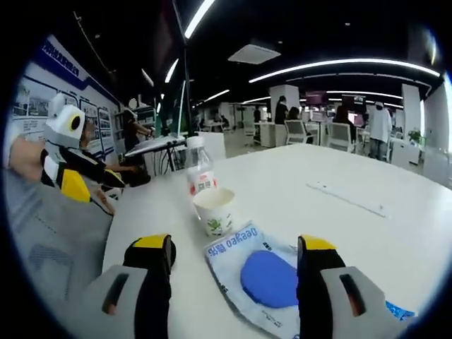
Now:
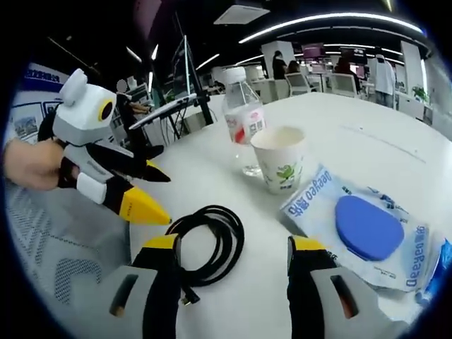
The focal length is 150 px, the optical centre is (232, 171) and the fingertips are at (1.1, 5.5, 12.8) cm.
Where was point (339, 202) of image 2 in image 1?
[253, 254]
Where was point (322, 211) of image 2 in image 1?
[235, 257]
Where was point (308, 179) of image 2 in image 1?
[234, 231]
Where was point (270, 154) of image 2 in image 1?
[201, 210]
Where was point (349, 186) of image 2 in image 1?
[271, 242]
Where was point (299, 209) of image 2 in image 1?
[216, 251]
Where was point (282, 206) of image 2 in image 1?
[205, 247]
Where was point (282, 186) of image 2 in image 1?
[213, 233]
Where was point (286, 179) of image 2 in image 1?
[214, 228]
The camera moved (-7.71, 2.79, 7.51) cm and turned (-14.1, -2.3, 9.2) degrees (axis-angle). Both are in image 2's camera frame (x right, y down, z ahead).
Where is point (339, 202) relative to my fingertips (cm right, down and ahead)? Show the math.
Match in image 1: (253, 254)
Lens distortion: too large to triangulate
Depth by eye ≈ 14.8 cm
Right of the camera ≈ 13.3 cm
Down from the camera ≈ 3.8 cm
From the fingertips = (right, down, depth) − fingertips = (13.3, 3.8, 14.8) − (1.1, 5.5, 12.8) = (12.2, -1.7, 2.0) cm
Between the fingers? no
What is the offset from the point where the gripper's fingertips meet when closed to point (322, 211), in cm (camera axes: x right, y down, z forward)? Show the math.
Match in image 1: (235, 257)
Lens distortion: too large to triangulate
Depth by eye ≈ 15.0 cm
Right of the camera ≈ 10.7 cm
Down from the camera ≈ 4.7 cm
From the fingertips = (right, down, depth) − fingertips = (10.7, 4.7, 15.0) − (1.1, 5.5, 12.8) = (9.6, -0.8, 2.2) cm
Between the fingers? no
